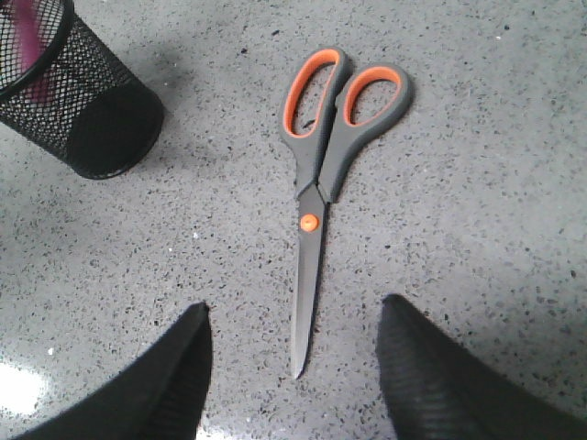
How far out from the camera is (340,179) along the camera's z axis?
0.256 metres

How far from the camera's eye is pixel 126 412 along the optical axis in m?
0.068

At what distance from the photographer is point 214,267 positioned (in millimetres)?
265

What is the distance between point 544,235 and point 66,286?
0.281 meters

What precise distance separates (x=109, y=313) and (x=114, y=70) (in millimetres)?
153

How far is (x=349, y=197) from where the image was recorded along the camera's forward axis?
0.842ft

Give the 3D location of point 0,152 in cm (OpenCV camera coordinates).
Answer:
(-24.3, -4.7, 37.1)

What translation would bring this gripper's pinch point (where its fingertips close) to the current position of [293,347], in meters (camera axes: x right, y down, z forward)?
(-0.002, 0.038, 0.112)

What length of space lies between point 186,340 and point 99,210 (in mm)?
249

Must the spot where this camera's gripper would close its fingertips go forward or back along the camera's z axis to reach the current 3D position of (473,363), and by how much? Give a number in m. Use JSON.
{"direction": "back", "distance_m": 0.036}

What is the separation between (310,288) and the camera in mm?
237

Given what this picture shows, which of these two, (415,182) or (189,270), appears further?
(189,270)

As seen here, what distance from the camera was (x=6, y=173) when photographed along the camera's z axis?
0.358m

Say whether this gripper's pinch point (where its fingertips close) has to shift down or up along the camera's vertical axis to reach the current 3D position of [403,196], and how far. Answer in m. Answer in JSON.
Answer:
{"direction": "up", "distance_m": 0.039}

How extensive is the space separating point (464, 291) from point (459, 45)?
15.2 centimetres

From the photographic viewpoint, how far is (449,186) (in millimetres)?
240

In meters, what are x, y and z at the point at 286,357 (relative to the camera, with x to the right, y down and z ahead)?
(-0.005, 0.076, 0.230)

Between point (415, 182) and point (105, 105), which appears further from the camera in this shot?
point (105, 105)

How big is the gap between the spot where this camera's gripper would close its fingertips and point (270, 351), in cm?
12.5

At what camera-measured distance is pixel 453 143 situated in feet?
0.820

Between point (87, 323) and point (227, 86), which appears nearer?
point (87, 323)

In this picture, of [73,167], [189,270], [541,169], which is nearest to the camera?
[541,169]

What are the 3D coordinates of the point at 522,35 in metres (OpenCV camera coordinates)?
(0.132, -0.102, 0.265)

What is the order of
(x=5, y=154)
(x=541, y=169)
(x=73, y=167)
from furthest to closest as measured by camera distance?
(x=5, y=154), (x=73, y=167), (x=541, y=169)

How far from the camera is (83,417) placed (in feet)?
0.221

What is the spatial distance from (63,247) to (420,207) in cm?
23.6

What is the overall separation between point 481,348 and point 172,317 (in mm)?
165
